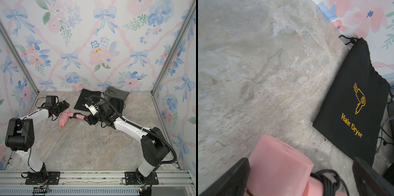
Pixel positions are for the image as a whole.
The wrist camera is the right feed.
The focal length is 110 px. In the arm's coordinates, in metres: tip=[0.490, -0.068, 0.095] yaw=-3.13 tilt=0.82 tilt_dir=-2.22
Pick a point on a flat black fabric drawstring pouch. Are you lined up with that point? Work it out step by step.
Flat black fabric drawstring pouch: pixel (338, 108)
Where the gripper would land, going straight down: (272, 144)
Gap right in the image ≈ 0.136 m
Gap up in the image ≈ 0.051 m
Image right, in the arm's axes = (cos(yaw), sin(yaw)) = (cos(-3.13), sin(-3.13)) = (-1.000, -0.012)
Image up, in the arm's axes = (-sin(yaw), cos(yaw)) = (0.012, -1.000)
Move = gap right × image right + gap up × image up = 0.136 × (-1.000, -0.012) + 0.051 × (0.012, -1.000) = (-0.135, -0.053) m
Goal = tip + move = (0.490, -0.068) + (-0.135, -0.053) = (0.355, -0.121) m
Distance to move = √((-0.135)² + (-0.053)²) = 0.145 m
Lined up (within 0.02 m)? 0.145 ≥ 0.02, so no
